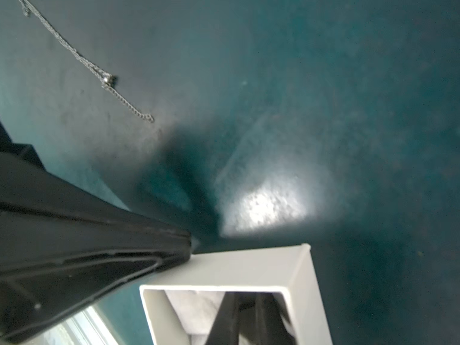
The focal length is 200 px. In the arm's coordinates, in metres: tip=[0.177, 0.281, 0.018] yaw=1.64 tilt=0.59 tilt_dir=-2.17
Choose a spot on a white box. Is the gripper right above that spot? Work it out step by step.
White box: pixel (277, 269)
Where the gripper would land: (245, 292)
Gap right in the image ≈ 0.018 m
Gap up in the image ≈ 0.021 m
Image right, in the arm's axes = (cos(yaw), sin(yaw)) = (cos(1.64), sin(1.64)) = (-0.069, 0.998)
Image up, in the arm's axes = (-sin(yaw), cos(yaw)) = (-0.998, -0.069)
Move = gap right * image right + gap up * image up = 0.018 * (-0.069, 0.998) + 0.021 * (-0.998, -0.069) = (-0.022, 0.017) m
Goal = tip + move = (0.177, 0.281) + (-0.022, 0.017) = (0.155, 0.298) m
Distance to move = sqrt((-0.022)^2 + 0.017^2) = 0.028 m
Lined up (within 0.02 m)? 0.028 >= 0.02, so no
